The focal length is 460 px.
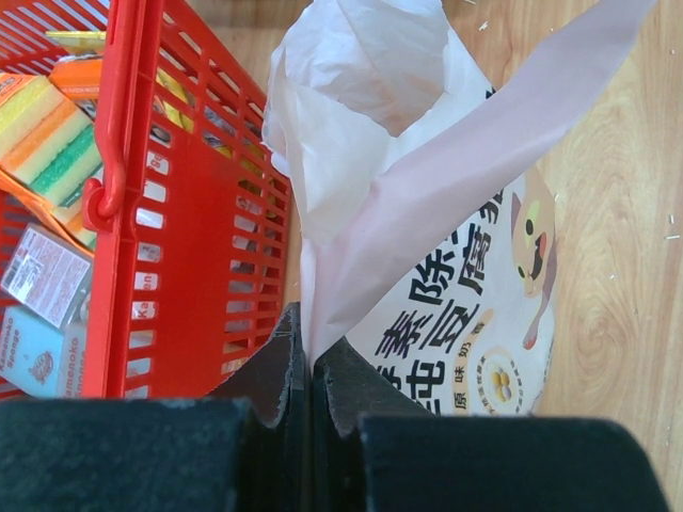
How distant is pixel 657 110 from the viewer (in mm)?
338

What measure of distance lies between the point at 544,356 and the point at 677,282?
126 mm

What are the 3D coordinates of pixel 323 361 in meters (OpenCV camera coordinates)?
(-0.004, 0.023, 0.101)

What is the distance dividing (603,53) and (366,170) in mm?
64

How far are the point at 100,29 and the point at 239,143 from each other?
0.116m

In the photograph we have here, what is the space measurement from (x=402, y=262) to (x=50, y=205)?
1.062ft

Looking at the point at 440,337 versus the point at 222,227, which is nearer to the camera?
the point at 440,337

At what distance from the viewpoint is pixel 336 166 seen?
126mm

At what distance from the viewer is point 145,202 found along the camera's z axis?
0.763ft

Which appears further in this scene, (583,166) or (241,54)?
(241,54)

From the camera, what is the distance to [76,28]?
29.6cm

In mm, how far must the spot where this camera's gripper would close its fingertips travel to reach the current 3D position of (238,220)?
205

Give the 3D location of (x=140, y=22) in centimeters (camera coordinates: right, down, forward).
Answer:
(-9.2, -10.7, 20.6)

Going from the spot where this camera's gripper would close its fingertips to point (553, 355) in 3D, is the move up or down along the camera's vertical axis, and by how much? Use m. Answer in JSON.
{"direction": "down", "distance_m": 0.055}

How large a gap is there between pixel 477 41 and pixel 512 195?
0.731 feet

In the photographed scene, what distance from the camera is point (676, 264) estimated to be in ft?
1.071

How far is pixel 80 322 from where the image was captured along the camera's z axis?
0.351 m

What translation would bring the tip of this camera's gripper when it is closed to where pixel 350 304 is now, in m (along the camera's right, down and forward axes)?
(0.013, -0.007, -0.040)

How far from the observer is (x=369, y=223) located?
0.108 metres

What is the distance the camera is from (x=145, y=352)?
0.789 ft

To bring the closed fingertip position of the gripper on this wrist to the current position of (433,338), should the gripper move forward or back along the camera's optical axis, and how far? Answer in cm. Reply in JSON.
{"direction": "forward", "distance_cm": 4.6}

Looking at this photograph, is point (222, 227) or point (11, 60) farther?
point (11, 60)

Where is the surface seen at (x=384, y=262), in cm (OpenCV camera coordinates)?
(1.0, 0.2, 11.1)

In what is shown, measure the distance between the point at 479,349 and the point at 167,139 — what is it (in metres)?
0.202

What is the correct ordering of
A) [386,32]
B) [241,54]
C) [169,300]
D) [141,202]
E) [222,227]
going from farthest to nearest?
[241,54] > [222,227] > [169,300] > [141,202] > [386,32]

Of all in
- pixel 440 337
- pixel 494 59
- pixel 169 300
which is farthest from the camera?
pixel 494 59

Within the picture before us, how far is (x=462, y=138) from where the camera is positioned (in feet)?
0.370
